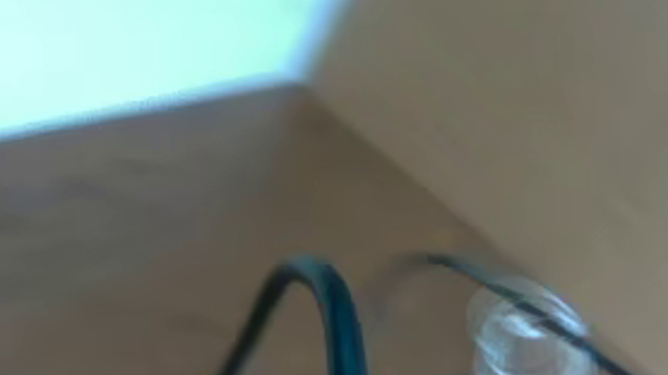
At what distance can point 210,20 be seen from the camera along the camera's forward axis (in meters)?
0.880

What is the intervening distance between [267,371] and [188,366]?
70 millimetres

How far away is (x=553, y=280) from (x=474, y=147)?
0.638 ft

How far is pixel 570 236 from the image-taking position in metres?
0.959

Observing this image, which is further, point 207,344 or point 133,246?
point 133,246

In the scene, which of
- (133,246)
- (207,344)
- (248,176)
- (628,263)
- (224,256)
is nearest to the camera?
(207,344)

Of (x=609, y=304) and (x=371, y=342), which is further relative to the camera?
(x=609, y=304)

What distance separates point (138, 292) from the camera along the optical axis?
64.5cm

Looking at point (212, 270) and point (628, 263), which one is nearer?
point (212, 270)

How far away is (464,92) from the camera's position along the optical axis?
0.979 meters

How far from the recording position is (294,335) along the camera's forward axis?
695 millimetres

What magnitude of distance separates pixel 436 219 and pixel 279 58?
30.9 cm

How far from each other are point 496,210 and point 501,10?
252mm

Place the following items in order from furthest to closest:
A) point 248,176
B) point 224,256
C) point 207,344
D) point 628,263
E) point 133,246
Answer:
point 628,263
point 248,176
point 224,256
point 133,246
point 207,344

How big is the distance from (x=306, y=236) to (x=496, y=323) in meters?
0.234

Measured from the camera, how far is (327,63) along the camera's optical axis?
1066mm

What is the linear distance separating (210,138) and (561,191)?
427 mm

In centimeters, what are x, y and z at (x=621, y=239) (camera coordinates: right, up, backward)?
(34.5, -6.2, -92.8)

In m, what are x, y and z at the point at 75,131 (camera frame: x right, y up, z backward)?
(-0.256, 0.056, -0.781)

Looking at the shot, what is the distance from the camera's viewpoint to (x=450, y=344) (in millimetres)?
794

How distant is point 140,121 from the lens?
852 millimetres

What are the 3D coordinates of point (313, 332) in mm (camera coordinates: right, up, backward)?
(-18, -130, -707)

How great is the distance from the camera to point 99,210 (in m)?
0.702
